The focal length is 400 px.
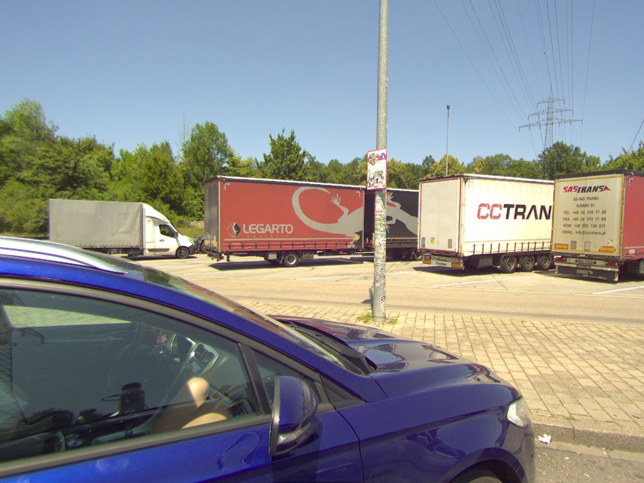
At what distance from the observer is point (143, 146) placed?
45382 millimetres

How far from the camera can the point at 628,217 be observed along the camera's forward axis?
47.2 ft

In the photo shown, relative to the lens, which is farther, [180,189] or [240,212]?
[180,189]

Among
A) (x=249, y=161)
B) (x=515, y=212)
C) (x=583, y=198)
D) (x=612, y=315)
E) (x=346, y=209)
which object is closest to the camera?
(x=612, y=315)

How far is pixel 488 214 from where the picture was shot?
16594mm

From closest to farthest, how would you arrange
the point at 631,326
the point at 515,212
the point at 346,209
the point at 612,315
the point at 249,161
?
the point at 631,326 < the point at 612,315 < the point at 515,212 < the point at 346,209 < the point at 249,161

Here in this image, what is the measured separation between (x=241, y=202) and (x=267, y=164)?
29.1 meters

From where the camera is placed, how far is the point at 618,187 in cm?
1397

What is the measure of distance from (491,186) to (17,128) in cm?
4471

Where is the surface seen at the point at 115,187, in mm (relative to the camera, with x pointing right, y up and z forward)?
(-20195, 5093, 39134)

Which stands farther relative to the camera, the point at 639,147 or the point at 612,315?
the point at 639,147

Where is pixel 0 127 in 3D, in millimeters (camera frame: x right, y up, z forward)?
(-35176, 11967, 44029)

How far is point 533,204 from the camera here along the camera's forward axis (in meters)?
18.0

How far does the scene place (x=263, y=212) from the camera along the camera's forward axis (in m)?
18.4

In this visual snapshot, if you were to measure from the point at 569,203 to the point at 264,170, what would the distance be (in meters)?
33.4

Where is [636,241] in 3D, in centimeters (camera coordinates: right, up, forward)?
(1189, 1, 1482)

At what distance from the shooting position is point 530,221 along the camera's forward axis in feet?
59.0

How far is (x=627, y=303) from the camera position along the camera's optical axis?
31.4 feet

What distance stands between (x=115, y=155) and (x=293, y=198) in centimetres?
3681

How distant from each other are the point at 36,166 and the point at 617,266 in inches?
1775

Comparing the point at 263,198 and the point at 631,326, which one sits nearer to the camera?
the point at 631,326

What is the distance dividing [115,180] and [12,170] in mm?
12267

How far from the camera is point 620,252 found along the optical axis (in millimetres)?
14412
